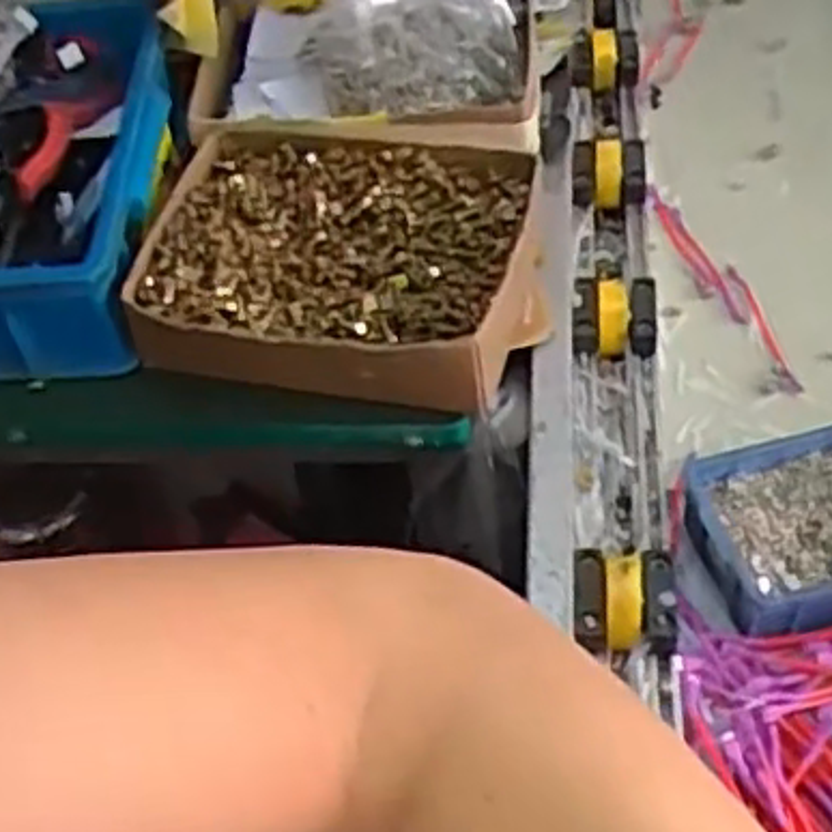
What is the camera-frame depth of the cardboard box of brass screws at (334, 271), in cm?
71.3
